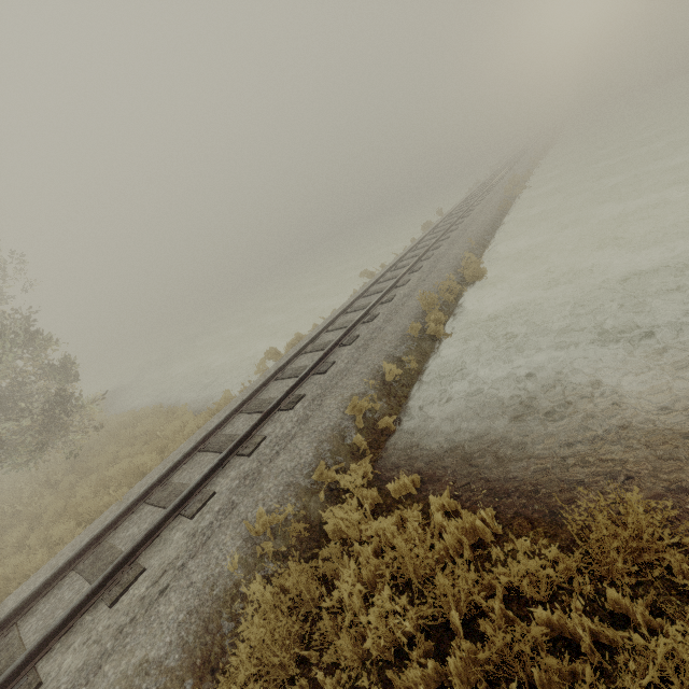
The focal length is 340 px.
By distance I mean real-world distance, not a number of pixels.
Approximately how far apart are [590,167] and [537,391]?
24504mm

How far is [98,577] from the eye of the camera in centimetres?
542

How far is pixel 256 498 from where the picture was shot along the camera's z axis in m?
5.70

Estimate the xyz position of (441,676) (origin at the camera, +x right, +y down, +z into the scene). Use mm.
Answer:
(850, 2898, 3006)

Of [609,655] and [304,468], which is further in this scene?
[304,468]

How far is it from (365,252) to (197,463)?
108 ft

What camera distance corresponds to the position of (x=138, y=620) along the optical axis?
14.9 feet

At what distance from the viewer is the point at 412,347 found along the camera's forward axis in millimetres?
8742

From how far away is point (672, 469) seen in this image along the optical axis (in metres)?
3.77

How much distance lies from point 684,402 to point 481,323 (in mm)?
5089

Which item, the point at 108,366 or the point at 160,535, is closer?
the point at 160,535

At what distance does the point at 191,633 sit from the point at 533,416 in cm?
548

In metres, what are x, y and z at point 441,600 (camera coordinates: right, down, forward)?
(0.94, 2.47, 3.32)

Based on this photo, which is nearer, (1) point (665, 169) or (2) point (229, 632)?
(2) point (229, 632)

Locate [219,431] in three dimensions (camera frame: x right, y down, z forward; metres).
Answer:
(-3.05, 2.11, 8.38)

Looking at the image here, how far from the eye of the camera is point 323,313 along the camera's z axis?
19.8m

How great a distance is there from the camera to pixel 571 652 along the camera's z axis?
2852 mm

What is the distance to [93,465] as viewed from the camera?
1180cm

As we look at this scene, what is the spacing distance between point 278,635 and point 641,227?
13665 mm

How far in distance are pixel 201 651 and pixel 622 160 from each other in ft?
91.6

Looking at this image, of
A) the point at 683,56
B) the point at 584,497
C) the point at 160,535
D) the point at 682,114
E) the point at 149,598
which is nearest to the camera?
the point at 584,497

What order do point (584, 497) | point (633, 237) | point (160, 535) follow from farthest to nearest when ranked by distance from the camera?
point (633, 237)
point (160, 535)
point (584, 497)
